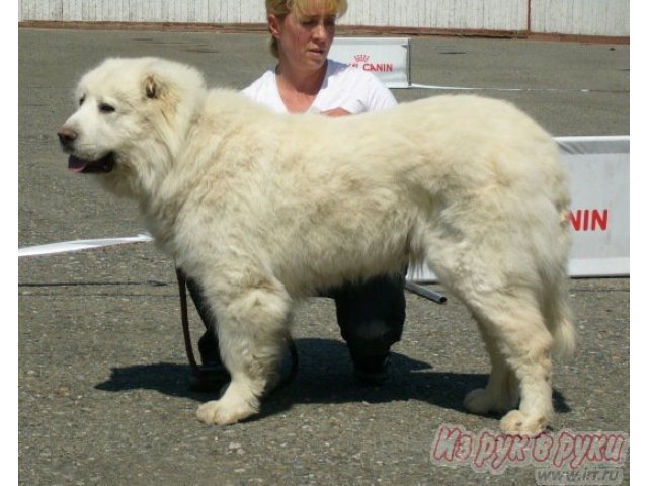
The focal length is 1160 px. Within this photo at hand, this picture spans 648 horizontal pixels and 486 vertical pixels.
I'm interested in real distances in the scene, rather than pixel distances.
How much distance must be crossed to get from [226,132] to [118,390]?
4.55ft

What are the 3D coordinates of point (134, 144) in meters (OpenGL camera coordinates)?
(-0.84, 0.44, -5.10)

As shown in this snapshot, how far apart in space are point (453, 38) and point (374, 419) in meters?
23.1

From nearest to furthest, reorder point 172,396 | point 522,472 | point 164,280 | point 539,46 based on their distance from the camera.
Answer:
point 522,472, point 172,396, point 164,280, point 539,46

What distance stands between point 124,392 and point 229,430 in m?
0.74

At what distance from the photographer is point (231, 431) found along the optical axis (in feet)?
16.6

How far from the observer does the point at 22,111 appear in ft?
49.7

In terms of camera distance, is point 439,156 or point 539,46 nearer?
point 439,156

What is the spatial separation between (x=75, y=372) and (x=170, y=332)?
856 millimetres

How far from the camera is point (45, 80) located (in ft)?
61.1

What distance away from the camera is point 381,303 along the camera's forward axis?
5734 mm

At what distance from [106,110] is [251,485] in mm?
1761

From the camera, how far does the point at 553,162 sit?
4.95 m

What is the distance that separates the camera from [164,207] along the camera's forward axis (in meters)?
5.22

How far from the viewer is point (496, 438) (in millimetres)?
4984

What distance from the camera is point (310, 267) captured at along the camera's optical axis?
521cm

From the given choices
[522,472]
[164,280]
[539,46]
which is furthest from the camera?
[539,46]

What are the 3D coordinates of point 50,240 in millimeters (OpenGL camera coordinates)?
(-2048, 19, -8648)

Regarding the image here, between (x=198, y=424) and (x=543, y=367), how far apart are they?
1.54m

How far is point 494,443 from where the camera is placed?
4.93 m

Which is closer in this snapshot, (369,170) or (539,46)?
(369,170)

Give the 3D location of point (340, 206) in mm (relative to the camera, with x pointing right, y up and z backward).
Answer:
(73, 162, -5059)

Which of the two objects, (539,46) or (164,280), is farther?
(539,46)
